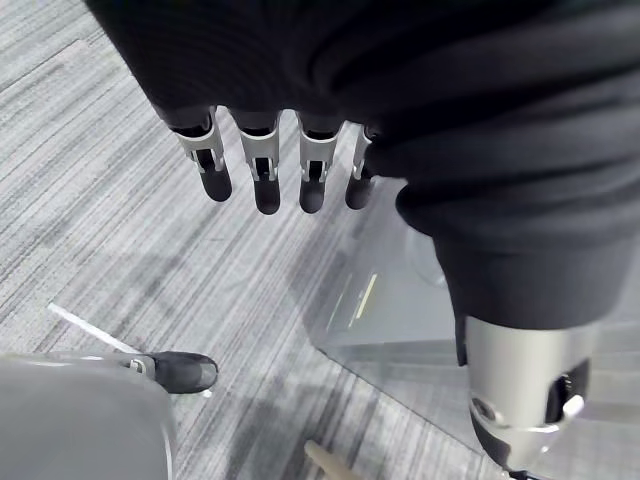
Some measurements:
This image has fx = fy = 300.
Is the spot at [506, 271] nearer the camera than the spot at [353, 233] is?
Yes
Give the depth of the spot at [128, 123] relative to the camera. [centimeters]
62.9
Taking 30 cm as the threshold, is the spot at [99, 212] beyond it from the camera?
Yes
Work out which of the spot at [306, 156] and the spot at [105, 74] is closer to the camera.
spot at [306, 156]
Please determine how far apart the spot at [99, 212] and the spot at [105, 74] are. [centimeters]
31.4
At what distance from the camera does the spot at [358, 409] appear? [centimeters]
63.3
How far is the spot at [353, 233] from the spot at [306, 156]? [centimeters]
61.9
